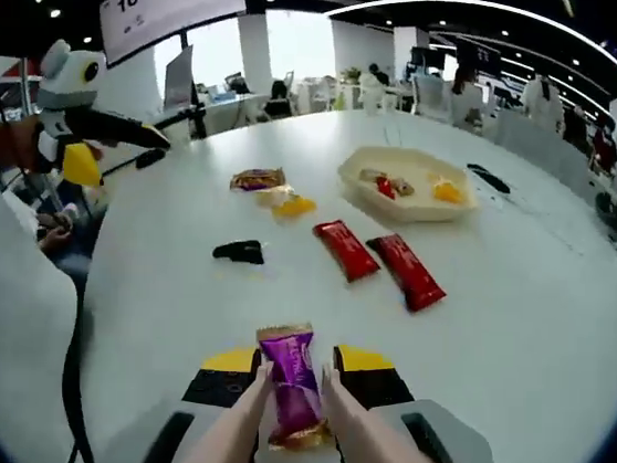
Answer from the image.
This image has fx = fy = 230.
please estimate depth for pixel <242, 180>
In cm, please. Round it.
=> Its depth is about 34 cm.
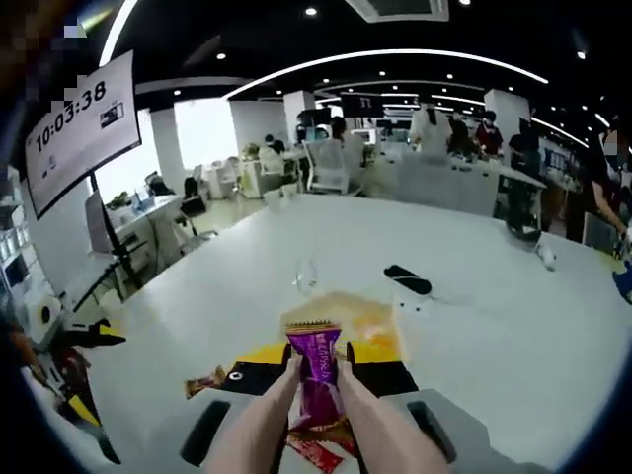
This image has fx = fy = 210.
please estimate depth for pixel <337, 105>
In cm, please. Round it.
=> Its depth is about 566 cm.
